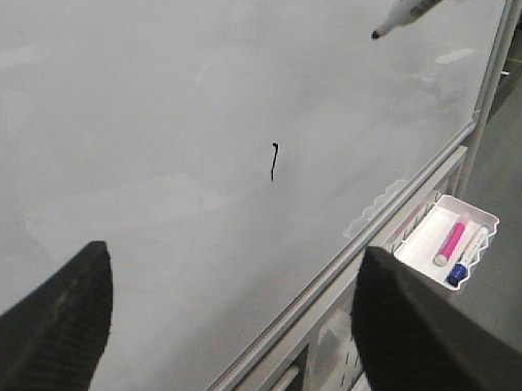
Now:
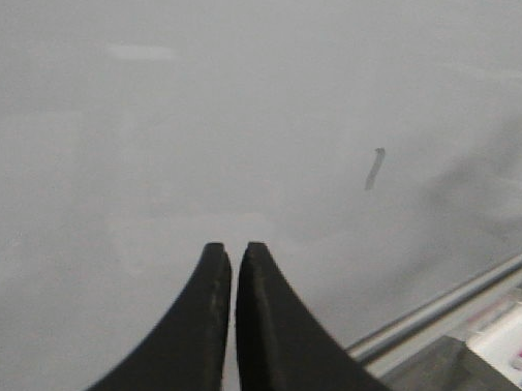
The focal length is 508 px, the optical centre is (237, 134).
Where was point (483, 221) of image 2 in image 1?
[393, 152]
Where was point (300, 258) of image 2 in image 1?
[225, 255]
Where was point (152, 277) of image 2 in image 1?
hidden
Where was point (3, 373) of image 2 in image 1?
out of view
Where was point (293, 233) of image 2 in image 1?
[213, 239]
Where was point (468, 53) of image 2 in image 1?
[357, 10]
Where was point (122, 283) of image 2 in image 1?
hidden
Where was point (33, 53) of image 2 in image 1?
out of view
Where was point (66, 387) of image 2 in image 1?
out of view
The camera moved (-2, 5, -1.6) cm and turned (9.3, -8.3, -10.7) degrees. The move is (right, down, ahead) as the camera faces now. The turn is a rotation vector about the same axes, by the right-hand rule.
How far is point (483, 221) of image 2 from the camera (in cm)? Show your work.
Match in image 1: (393, 152)
Lens distortion: small
With the camera's turn undone = (393, 152) rotated by (-9.3, 8.3, 10.7) degrees = (468, 278)
Disparity in y = 278 - 221 = 57 px
Pixels from centre = 278 - 134 = 144 px
Depth = (focal length × move down - pixels from centre × move ahead) / disparity = (508 × 5 - 144 × (-1.6)) / 57 = (2540 - (-230.4)) / 57 = 2770.4 / 57 = 48.6 cm
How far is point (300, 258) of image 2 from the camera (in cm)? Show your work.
Match in image 1: (225, 255)
Lens distortion: small
With the camera's turn undone = (225, 255) rotated by (-9.3, 8.3, 10.7) degrees = (268, 349)
Disparity in y = 349 - 258 = 91 px
Pixels from centre = 349 - 134 = 215 px
Depth = (focal length × move down - pixels from centre × move ahead) / disparity = (508 × 5 - 215 × (-1.6)) / 91 = (2540 - (-344)) / 91 = 2884 / 91 = 31.7 cm
